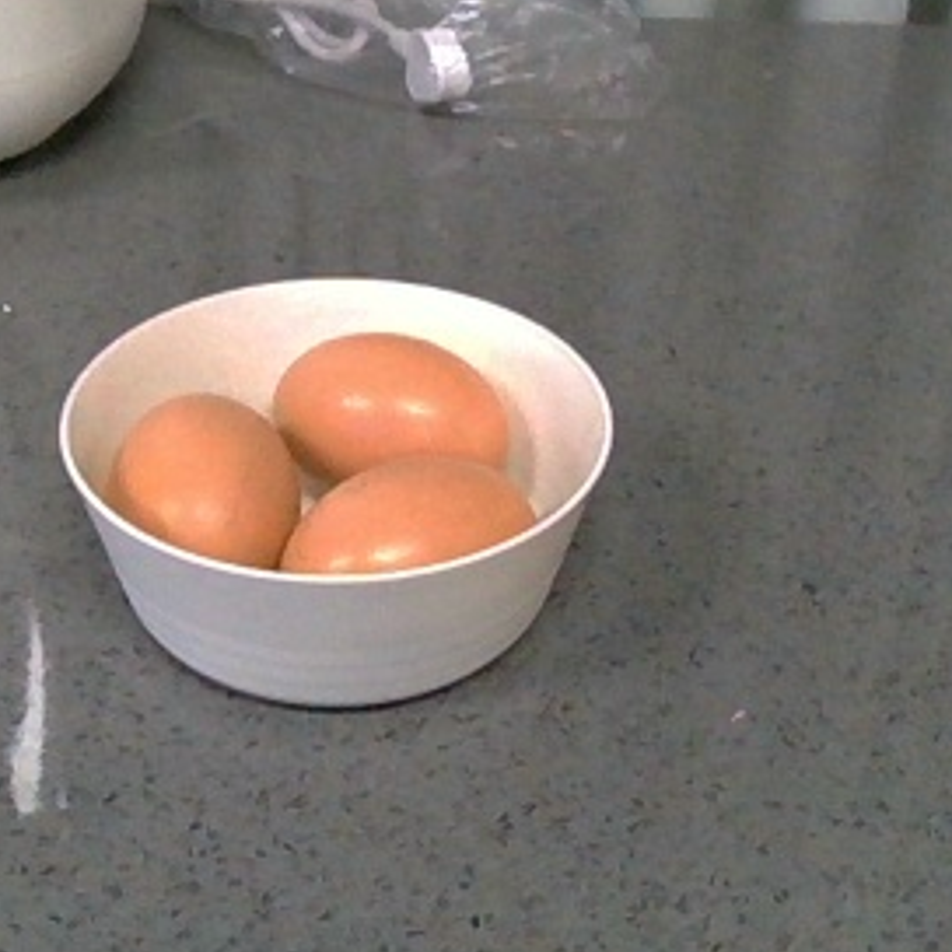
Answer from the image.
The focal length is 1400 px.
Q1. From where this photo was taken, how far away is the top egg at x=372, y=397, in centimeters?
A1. 32.5 centimeters

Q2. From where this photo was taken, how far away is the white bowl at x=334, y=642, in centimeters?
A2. 27.0 centimeters

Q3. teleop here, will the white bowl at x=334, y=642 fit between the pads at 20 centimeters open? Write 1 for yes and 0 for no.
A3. 1

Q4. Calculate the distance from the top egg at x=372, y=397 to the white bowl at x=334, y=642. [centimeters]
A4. 7.3 centimeters

